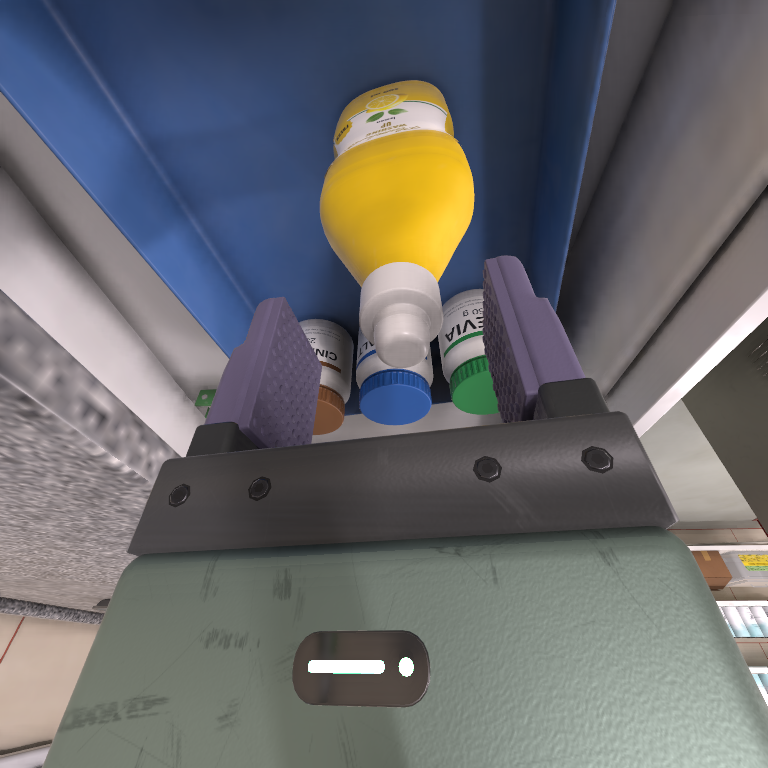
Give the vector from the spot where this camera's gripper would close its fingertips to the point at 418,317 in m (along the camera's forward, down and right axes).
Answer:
(-0.013, 0.001, 0.009)

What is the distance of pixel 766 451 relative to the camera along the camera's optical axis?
124.5 cm

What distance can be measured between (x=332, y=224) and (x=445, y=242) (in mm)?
54

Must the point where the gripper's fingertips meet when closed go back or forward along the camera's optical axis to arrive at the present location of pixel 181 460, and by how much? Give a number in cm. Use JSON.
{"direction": "back", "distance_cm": 5.2}

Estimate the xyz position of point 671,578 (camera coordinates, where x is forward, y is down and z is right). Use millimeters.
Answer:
(47, 26, 38)

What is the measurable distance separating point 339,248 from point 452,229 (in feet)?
0.164

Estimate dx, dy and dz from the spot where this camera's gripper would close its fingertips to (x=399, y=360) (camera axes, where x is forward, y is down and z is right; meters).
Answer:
(-0.009, 0.015, 0.003)

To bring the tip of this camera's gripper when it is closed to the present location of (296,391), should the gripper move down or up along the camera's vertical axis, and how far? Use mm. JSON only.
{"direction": "down", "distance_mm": 26}

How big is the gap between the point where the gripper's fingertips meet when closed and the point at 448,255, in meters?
0.045

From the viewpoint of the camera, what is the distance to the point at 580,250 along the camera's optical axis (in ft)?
1.054

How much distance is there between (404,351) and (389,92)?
199mm

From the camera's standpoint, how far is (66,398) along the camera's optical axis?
0.196 meters

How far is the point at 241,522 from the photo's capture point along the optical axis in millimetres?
65

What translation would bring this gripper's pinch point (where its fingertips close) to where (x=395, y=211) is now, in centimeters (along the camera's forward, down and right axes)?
(1.2, -4.6, 0.2)

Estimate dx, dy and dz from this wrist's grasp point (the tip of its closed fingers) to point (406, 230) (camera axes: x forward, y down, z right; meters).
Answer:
(0.005, -0.035, 0.006)

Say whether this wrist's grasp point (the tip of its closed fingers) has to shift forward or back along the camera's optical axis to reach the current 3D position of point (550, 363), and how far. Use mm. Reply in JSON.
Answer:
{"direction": "back", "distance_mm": 50}

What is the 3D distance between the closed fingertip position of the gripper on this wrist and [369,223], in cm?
4.4

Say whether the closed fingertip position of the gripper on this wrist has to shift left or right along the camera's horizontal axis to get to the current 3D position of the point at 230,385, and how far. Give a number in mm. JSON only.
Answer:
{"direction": "left", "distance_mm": 45}

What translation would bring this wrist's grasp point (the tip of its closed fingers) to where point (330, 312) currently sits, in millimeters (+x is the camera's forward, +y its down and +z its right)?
(264, -56, -62)

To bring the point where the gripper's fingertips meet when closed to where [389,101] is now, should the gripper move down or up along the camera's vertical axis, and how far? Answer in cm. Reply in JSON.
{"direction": "up", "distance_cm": 14.4}
